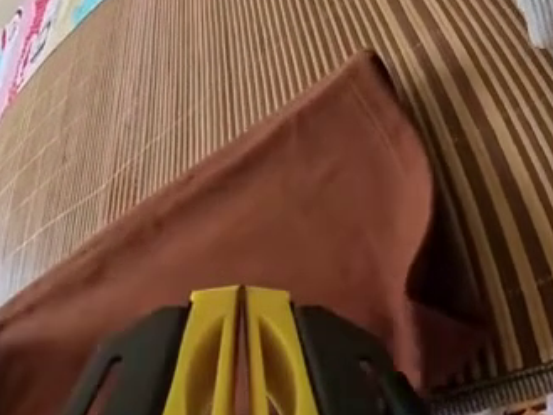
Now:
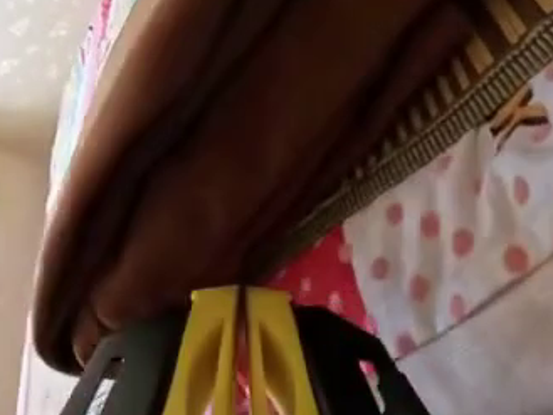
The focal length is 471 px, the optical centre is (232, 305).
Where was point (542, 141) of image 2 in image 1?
out of view
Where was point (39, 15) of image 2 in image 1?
out of view
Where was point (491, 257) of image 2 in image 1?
out of view
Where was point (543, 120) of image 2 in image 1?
out of view
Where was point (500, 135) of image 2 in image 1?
out of view
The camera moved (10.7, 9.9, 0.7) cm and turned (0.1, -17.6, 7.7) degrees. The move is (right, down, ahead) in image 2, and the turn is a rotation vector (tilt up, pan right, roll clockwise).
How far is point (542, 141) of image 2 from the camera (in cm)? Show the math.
Match in image 1: out of view, so can't triangulate
Estimated depth ≈ 12.8 cm
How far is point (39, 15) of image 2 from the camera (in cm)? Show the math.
Match in image 1: out of view, so can't triangulate
Estimated depth ≈ 157.1 cm
